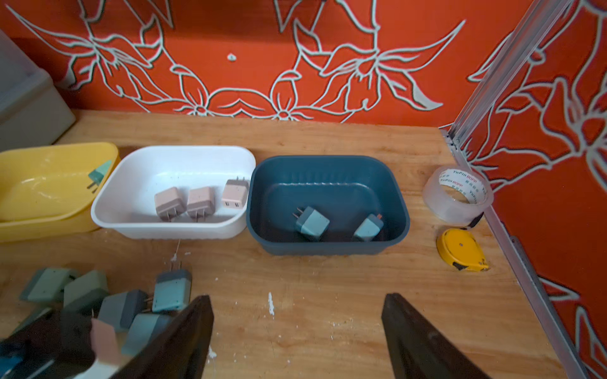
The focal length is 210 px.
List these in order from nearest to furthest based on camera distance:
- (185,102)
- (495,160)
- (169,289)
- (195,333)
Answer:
(195,333) < (169,289) < (495,160) < (185,102)

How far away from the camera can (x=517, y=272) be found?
371 millimetres

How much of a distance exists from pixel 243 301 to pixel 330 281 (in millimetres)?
132

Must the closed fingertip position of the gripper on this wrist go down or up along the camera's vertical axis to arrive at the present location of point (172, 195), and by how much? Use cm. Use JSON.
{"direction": "up", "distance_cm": 3.2}

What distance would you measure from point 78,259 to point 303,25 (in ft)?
1.846

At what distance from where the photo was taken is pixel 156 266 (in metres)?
0.338

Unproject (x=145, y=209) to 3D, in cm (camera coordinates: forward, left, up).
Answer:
(39.8, 28.4, -4.3)

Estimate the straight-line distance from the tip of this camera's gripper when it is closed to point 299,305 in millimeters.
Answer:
238

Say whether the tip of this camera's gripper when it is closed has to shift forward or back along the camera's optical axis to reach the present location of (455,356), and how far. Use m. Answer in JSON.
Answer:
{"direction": "back", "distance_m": 0.034}

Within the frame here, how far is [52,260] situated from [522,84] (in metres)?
0.888

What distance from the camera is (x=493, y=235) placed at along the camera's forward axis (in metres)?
0.371

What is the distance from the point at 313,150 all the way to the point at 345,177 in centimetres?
11.2

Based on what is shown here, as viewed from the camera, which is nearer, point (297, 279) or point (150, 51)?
point (297, 279)

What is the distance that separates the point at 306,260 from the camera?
13.63 inches

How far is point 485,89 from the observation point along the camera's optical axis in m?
0.470

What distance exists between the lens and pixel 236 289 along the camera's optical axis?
0.318 metres

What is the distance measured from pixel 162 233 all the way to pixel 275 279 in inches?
7.42

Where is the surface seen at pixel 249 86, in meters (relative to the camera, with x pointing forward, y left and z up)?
(0.531, 0.117, 0.229)

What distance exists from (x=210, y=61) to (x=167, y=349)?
55.7cm

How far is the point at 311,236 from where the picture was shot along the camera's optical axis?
0.344 metres

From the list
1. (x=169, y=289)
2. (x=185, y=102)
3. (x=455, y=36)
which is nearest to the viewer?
(x=169, y=289)

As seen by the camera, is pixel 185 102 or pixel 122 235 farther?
pixel 185 102

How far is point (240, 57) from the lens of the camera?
1.590 feet

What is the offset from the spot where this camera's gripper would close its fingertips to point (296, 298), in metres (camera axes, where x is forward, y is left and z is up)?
(0.216, 0.001, -0.106)

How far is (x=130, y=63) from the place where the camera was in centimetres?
51.2

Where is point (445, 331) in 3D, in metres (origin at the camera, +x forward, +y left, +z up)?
(0.288, -0.203, -0.186)

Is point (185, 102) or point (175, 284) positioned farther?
point (185, 102)
